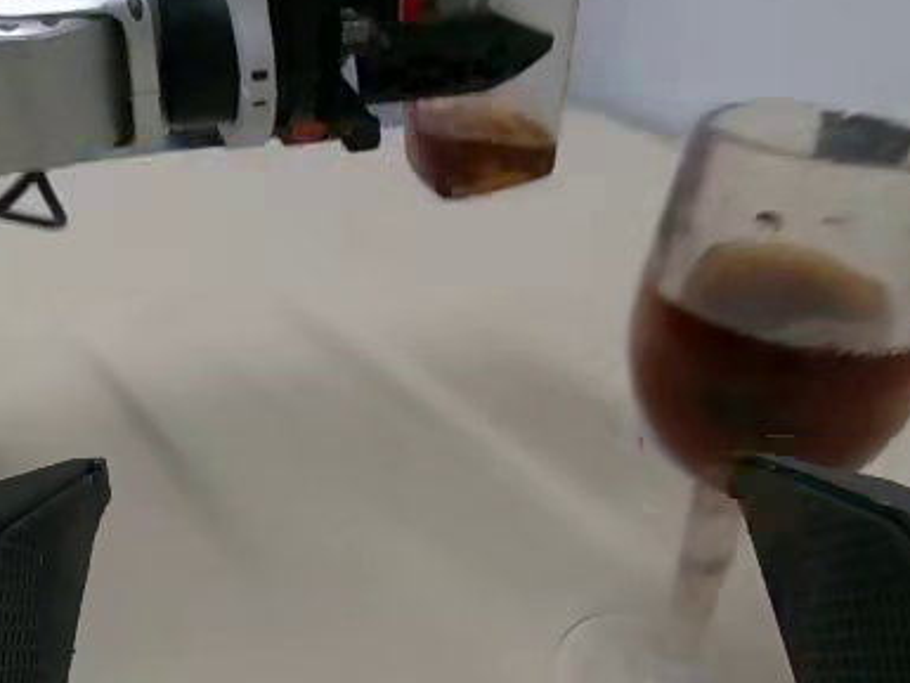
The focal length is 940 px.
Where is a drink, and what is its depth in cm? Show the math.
Pixel: (774, 362)
Opposite edges: (634, 377), (887, 342)
Size in pixels = √((887 - 634)² + (377 - 342)²) = 255 px
Real size ≈ 5.4 cm
Depth = focal length × real size / size in pixels = 940 × 5.4 / 255 = 19.9 cm
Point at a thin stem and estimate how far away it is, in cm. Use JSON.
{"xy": [710, 542], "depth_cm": 26.3}
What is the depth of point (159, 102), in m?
0.294
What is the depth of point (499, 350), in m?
0.448
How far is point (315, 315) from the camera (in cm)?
47.6
